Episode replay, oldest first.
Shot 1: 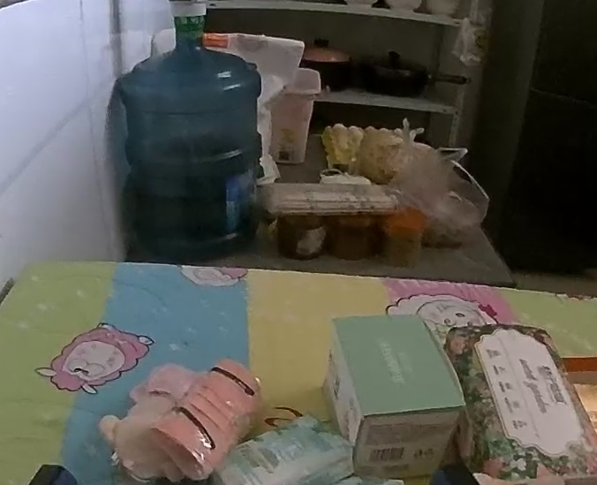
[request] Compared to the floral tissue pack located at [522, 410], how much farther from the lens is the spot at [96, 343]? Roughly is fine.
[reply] 112 mm
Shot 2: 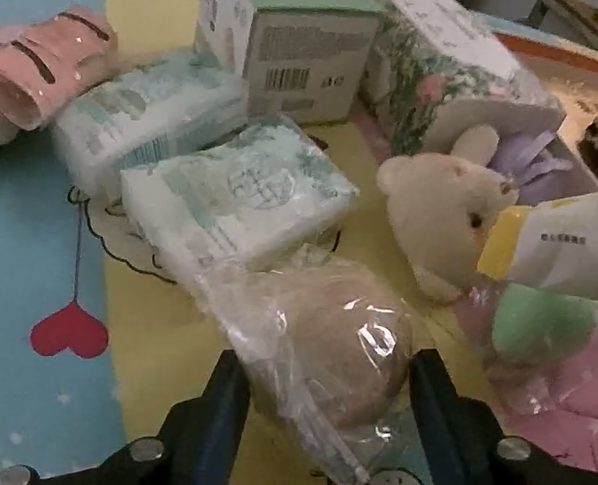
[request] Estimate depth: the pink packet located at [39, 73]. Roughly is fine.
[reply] 151 mm
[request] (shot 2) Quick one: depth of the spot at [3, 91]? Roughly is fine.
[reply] 143 mm
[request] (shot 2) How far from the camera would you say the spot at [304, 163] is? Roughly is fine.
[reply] 173 mm
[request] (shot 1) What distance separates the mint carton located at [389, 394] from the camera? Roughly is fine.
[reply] 299 mm
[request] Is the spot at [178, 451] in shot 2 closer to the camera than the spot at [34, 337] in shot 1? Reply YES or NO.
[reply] YES
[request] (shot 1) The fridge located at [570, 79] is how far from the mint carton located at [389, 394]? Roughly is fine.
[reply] 1837 mm
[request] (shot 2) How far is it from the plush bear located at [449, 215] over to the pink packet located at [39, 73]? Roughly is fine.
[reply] 169 mm
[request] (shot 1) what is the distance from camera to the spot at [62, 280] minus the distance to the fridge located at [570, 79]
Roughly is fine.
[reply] -1238 mm
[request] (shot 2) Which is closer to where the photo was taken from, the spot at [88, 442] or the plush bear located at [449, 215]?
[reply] the spot at [88, 442]
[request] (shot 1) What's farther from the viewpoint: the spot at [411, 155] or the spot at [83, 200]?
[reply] the spot at [411, 155]
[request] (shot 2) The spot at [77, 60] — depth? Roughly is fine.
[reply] 174 mm
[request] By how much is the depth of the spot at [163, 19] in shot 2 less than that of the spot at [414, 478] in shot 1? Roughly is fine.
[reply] 49 mm
